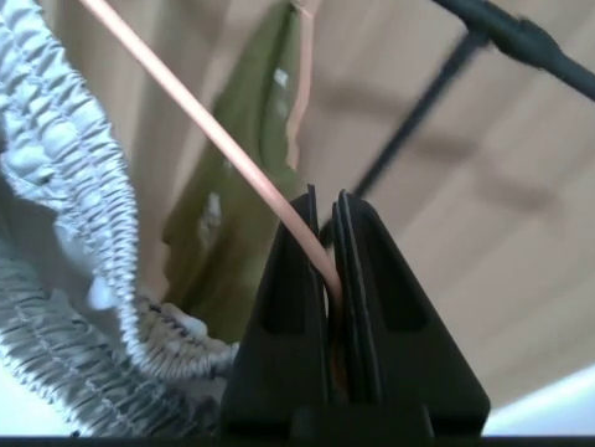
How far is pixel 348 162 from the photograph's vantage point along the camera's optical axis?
0.830m

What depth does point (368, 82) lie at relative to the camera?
699mm

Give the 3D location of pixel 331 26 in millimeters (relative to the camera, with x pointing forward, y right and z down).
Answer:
(636, 54, -311)

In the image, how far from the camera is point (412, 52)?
0.653m

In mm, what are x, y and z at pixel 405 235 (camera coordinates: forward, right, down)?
(949, 256, 28)

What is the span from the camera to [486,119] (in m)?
0.735

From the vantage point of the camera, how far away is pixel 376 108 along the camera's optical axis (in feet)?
2.412

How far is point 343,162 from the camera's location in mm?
832

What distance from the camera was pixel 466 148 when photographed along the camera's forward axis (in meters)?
0.784

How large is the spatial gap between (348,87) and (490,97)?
24.8 centimetres

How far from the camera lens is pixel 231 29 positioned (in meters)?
0.675

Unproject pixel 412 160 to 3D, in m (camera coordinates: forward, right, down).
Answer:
(0.817, 0.233, -0.127)

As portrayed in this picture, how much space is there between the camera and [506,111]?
2.360ft
